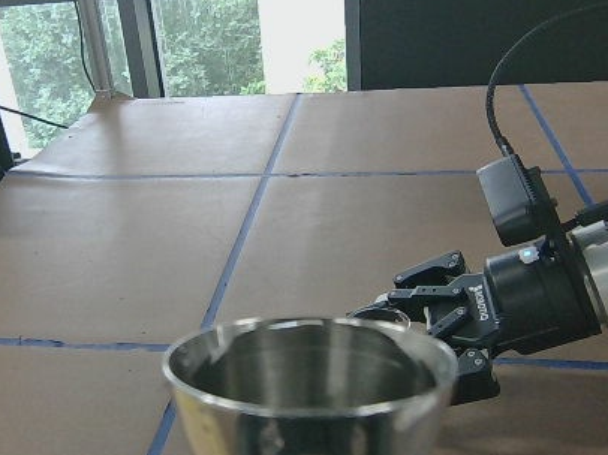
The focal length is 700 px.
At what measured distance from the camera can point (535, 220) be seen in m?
0.466

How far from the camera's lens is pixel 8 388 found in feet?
1.915

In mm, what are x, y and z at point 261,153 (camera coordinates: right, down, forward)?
(-65, -112, 1054)

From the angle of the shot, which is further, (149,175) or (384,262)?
(149,175)

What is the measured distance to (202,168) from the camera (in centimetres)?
101.1

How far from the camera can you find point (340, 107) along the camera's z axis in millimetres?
1235

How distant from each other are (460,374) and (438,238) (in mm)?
329

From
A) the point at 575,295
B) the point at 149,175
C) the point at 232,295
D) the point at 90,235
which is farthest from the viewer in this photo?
the point at 149,175

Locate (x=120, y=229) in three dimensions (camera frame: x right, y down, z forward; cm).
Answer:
(-22.7, 0.3, 84.9)

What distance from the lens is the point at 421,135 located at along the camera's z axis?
1.082 metres

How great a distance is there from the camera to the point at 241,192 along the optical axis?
36.44 inches

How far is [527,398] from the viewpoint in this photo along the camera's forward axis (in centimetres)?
54.6

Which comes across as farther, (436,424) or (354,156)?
(354,156)

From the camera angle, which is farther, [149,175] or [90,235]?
[149,175]

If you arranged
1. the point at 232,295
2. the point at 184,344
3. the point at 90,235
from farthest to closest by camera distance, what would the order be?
the point at 90,235 → the point at 232,295 → the point at 184,344

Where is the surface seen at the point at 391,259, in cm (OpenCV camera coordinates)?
(9.2, 3.4, 74.8)

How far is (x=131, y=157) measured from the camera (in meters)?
1.068

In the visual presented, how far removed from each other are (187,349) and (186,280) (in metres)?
0.422

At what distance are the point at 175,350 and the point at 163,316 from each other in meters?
0.375

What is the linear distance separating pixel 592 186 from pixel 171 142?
62.1 centimetres

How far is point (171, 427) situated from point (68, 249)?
0.351 m

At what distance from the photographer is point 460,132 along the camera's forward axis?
1078 mm

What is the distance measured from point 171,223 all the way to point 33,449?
1.253 ft
